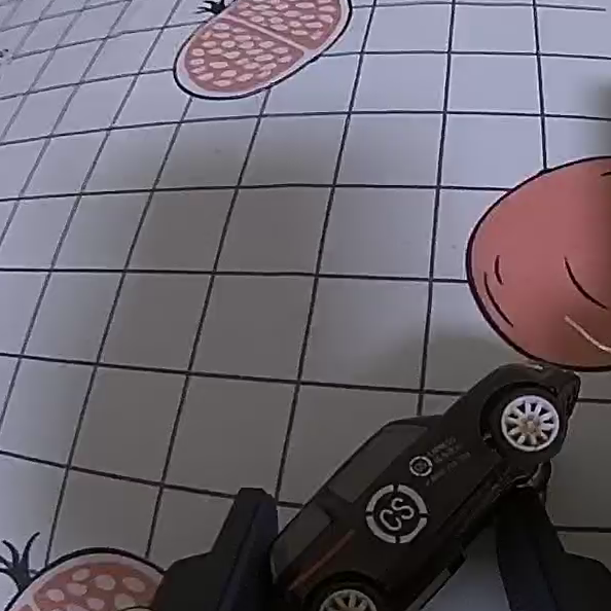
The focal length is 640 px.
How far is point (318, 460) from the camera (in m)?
0.14
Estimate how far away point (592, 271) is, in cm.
15.1
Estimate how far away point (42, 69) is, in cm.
23.1
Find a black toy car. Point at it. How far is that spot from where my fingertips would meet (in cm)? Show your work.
Where the fingertips would meet: at (384, 514), depth ≈ 12.9 cm
Black toy car: at (370, 548), depth ≈ 9.9 cm
Ahead = object depth − fingertip depth = 9.9 − 12.9 = -3.0 cm
Right of the fingertips ≈ -0.3 cm
Down from the fingertips ≈ -0.3 cm
Distance = √(ahead² + right² + down²) = √((-3.0)² + (-0.3)² + (-0.3)²) = 3.0 cm
